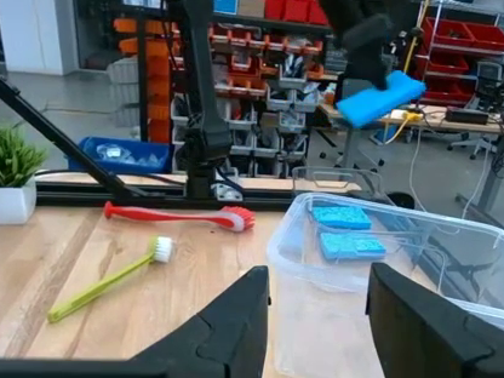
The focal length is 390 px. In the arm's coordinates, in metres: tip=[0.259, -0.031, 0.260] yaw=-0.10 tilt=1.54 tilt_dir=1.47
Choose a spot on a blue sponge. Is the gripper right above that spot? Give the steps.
Blue sponge: pixel (341, 217)
Where the gripper would land: below the image
Offset right in the image ≈ 0.081 m
Offset up in the image ≈ 0.365 m
Image right, in the arm's axes = (cos(yaw), sin(yaw)) = (cos(-0.10), sin(-0.10)) = (0.995, -0.100)
Image up, in the arm's axes = (-sin(yaw), cos(yaw)) = (0.100, 0.995)
Move = offset right × image right + offset up × image up = 0.081 × (0.995, -0.100) + 0.365 × (0.100, 0.995) = (0.117, 0.355) m
New position = tip + move = (0.259, -0.031) + (0.117, 0.355) = (0.376, 0.324) m
Distance to move = √(0.117² + 0.355²) = 0.374 m
Lined up (within 0.02 m)? 0.374 ≥ 0.02, so no
